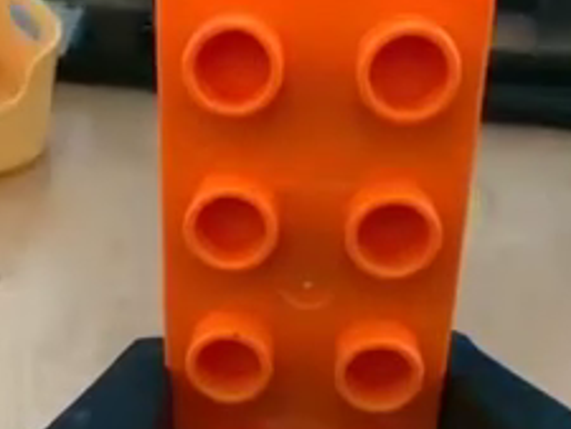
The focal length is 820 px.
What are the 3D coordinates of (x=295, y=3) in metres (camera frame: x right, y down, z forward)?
(0.001, -0.020, 0.081)

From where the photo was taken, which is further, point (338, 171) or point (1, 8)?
point (1, 8)

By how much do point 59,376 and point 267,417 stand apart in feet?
0.926

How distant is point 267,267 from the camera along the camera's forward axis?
88 millimetres

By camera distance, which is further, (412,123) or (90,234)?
(90,234)

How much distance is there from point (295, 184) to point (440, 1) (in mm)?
22

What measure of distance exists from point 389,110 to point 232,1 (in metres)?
0.019

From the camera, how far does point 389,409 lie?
8.9 cm

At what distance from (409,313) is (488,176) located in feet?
1.442

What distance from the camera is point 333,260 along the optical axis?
88 mm

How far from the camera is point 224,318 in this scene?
0.089 meters

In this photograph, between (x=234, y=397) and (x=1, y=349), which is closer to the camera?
(x=234, y=397)

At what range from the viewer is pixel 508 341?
0.404 m

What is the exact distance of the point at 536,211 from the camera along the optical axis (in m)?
0.491

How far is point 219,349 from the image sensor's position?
0.091 metres

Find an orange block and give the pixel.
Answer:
(318, 237)

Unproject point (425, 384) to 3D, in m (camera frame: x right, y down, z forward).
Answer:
(0.015, 0.019, 0.093)

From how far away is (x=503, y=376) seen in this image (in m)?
0.093
